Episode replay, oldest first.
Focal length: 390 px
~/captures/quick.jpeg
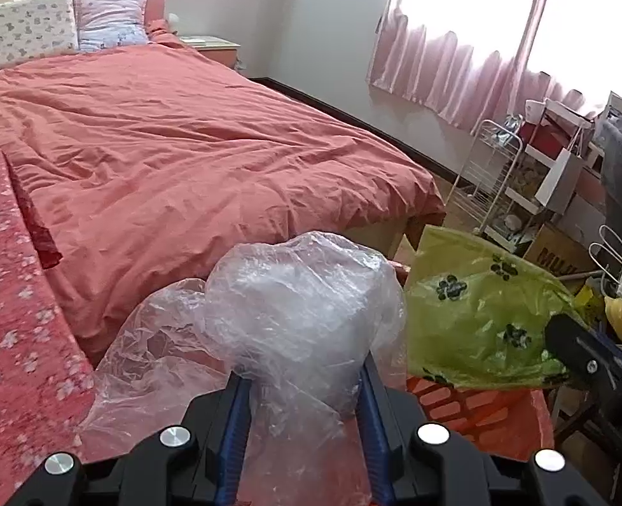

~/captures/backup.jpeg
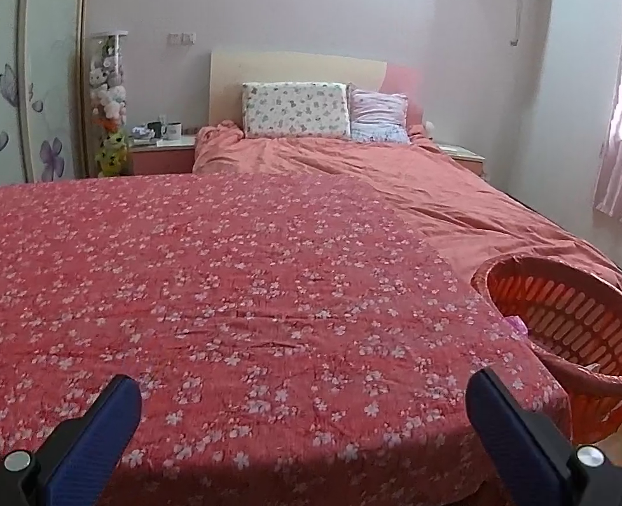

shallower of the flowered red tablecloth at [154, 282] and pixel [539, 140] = flowered red tablecloth at [154, 282]
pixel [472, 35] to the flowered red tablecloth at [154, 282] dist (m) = 3.172
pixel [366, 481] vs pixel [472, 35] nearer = pixel [366, 481]
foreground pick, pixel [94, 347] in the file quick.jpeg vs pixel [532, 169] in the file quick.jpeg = pixel [94, 347] in the file quick.jpeg
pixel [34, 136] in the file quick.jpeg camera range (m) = 0.864
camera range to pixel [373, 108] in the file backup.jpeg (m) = 2.500
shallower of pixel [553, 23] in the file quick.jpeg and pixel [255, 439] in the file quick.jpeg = pixel [255, 439] in the file quick.jpeg
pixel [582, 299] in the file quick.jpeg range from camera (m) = 1.410
